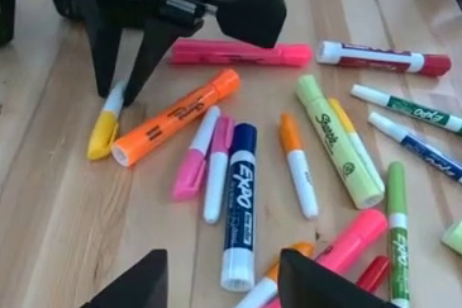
Query: Which image direction, left or right, takes a centred tool toward the blue-capped marker at [448, 165]?
a) left
b) right
Result: b
Query: Suppose the image were accidentally flipped top-to-bottom. On which side of centre would the orange marker at [158, 127] then be, left or right?
a) left
b) right
Result: a
Query: If the picture were rotated 90 degrees to the left, would the orange marker at [158, 127] sit above or below the blue cap at [243, 143]?
a) above
b) below
Result: b
Query: In the camera image, is it false that the blue-capped marker at [448, 165] isn't on the red marker at [344, 55]'s left?
a) no
b) yes
Result: a
Query: If x-coordinates increased from the right edge toward the left edge, would the red marker at [344, 55] have a higher x-coordinate than the blue cap at [243, 143]?
a) no
b) yes
Result: a
